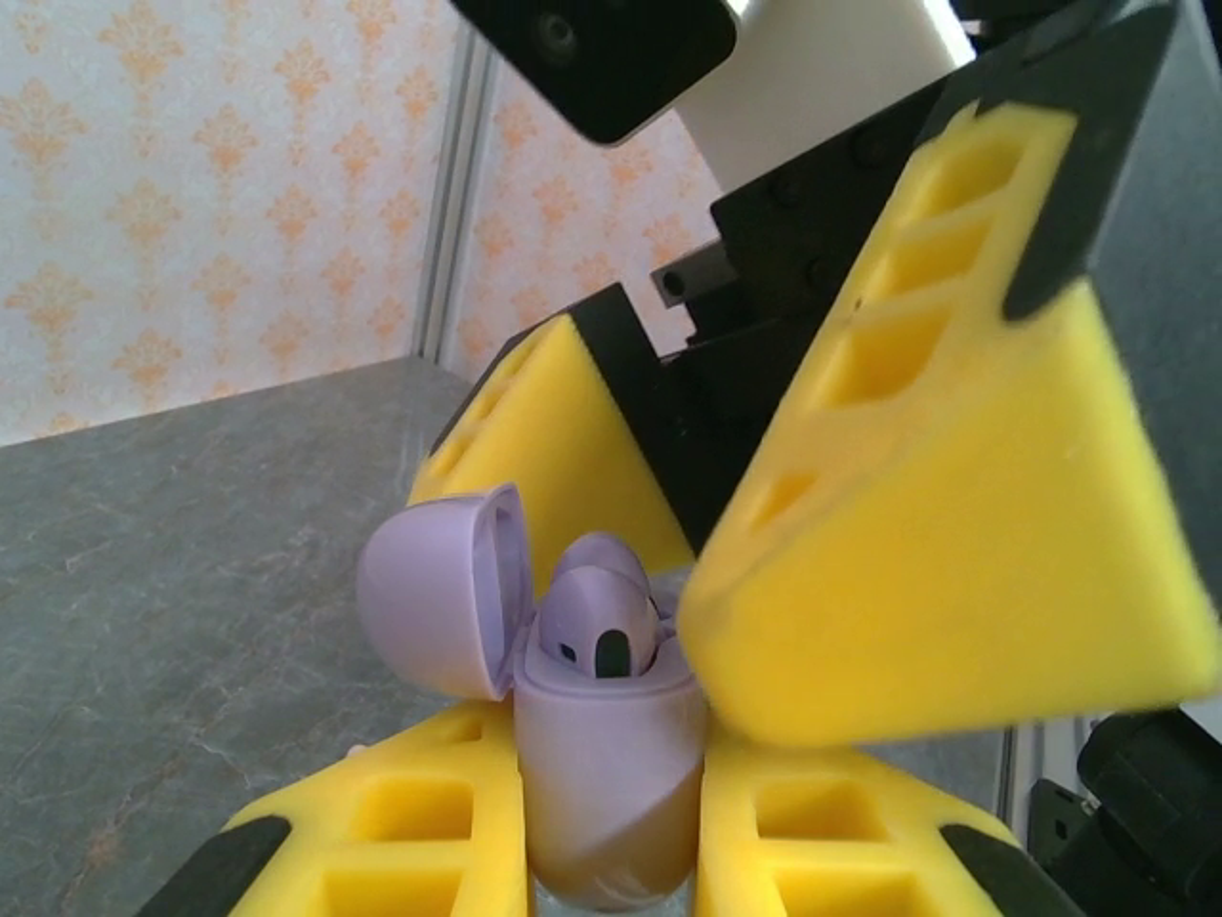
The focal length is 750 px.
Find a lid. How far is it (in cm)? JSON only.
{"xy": [443, 572], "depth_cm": 7.1}
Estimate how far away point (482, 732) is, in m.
0.076
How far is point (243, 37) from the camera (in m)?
0.605
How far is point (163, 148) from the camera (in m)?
0.587
